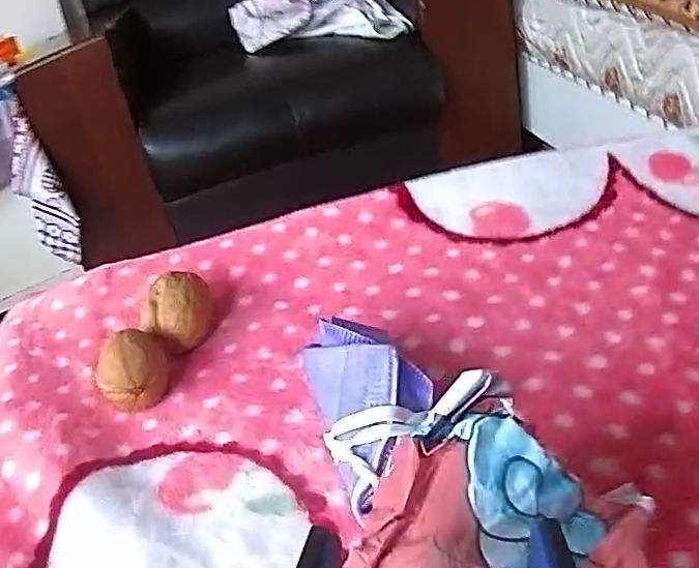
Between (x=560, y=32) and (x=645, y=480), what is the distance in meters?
1.034

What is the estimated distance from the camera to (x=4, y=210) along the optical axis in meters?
1.088

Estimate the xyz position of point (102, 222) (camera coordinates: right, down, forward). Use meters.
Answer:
(-0.460, -0.123, 1.123)

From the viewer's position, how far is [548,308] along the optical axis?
0.844ft

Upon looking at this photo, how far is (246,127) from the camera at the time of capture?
109.6 centimetres

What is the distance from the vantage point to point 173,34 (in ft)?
4.454

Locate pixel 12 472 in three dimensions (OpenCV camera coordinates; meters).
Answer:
(-0.142, 0.072, 0.231)

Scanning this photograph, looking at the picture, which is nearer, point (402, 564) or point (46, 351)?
point (402, 564)

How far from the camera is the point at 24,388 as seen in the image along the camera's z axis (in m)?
0.270

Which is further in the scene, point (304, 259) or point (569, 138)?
point (569, 138)

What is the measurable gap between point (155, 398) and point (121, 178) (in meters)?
0.930

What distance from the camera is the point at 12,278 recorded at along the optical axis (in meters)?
1.176

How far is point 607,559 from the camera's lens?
0.134 metres

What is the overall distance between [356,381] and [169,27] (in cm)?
137.8

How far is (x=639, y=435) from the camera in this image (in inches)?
7.74

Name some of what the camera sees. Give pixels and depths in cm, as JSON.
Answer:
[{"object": "crumpled wrapper", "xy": [461, 524], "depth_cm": 14.1}]

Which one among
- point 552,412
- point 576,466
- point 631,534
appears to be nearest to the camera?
point 631,534

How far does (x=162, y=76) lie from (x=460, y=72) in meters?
0.618
